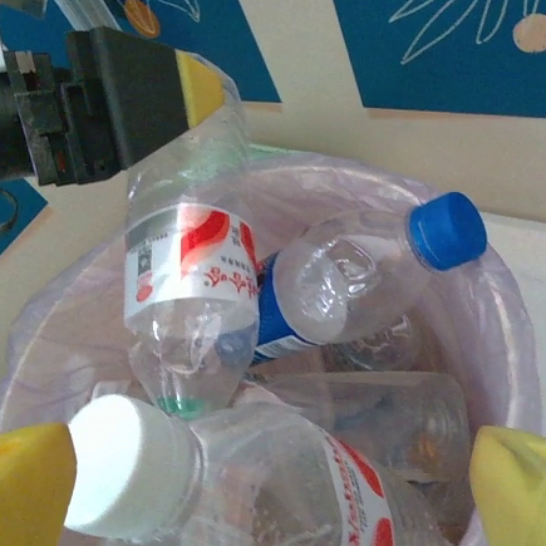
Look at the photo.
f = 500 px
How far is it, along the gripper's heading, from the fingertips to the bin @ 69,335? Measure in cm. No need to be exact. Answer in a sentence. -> The gripper's remaining advance to be level with the bin @ 69,335 is 18 cm.
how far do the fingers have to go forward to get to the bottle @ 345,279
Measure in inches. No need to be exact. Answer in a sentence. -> Measured along the approach axis, the fingertips are short of the bottle @ 345,279 by 5 in.
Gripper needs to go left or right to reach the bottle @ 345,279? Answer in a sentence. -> The lateral correction needed for the bottle @ 345,279 is to the right.
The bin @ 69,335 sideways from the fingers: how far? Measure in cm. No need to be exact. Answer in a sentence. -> Taken left-right from the claw, the bin @ 69,335 is located 12 cm to the left.
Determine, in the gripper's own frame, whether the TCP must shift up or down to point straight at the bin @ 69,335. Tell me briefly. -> Shift down.
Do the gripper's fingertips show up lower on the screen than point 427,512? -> No.
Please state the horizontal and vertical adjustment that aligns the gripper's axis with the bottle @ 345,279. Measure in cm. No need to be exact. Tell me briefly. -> You'd move 3 cm to the right and 3 cm down.
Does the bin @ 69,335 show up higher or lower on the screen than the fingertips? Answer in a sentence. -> The bin @ 69,335 is higher in the picture.
